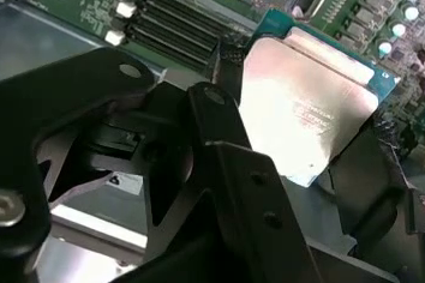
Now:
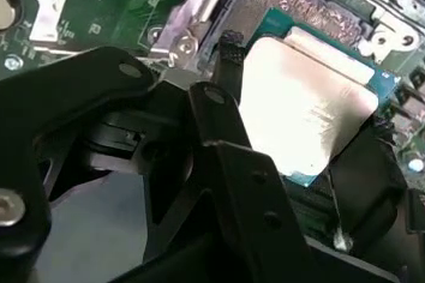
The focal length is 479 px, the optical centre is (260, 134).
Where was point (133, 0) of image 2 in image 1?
out of view
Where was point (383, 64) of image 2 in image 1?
out of view
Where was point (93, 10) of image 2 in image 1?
out of view
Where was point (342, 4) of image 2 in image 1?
out of view
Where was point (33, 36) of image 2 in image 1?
out of view
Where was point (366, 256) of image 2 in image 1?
on the gripper
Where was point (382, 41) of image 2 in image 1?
out of view
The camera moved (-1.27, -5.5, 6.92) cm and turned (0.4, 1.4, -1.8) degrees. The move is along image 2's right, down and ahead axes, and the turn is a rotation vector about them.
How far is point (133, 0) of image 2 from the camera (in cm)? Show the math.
In image 1: out of view, so can't triangulate
Estimated depth ≈ 20.0 cm
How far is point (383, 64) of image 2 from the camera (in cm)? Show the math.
In image 1: out of view, so can't triangulate
Estimated depth ≈ 21.6 cm
